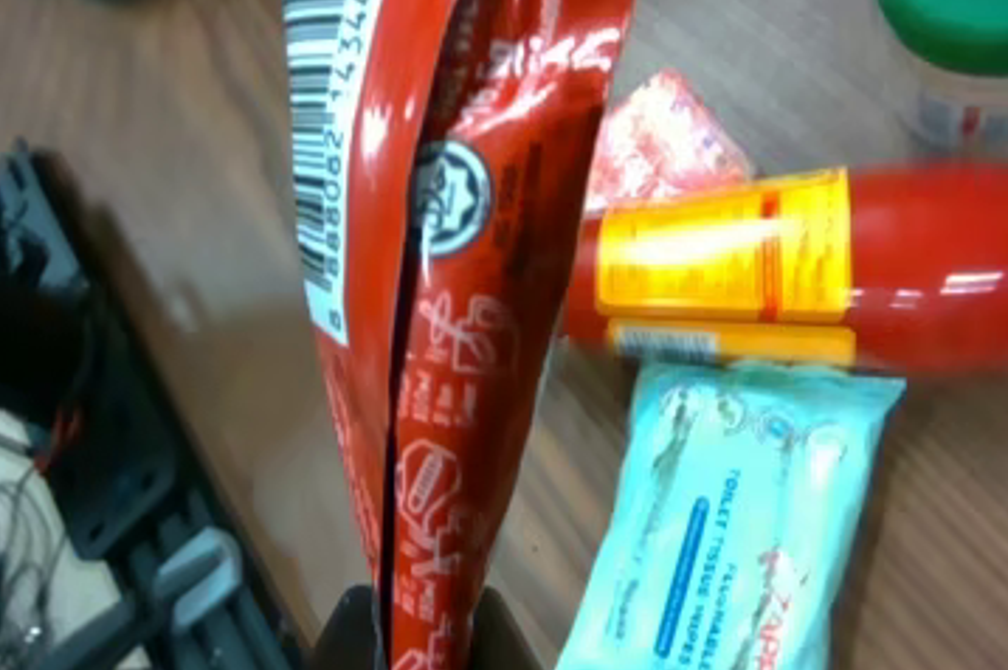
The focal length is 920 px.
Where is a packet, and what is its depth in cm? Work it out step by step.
Pixel: (694, 660)
Edge pixels: (609, 529), (836, 585)
Span in the image = √((836 - 609)² + (585 - 529)²) = 234 px
Real span ≈ 6.8 cm
Distance from the camera = focal length · real span / span in the image = 920 · 6.8 / 234 = 26.7 cm
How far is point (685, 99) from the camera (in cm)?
32.0
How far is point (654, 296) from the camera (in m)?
0.276
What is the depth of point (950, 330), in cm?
24.5
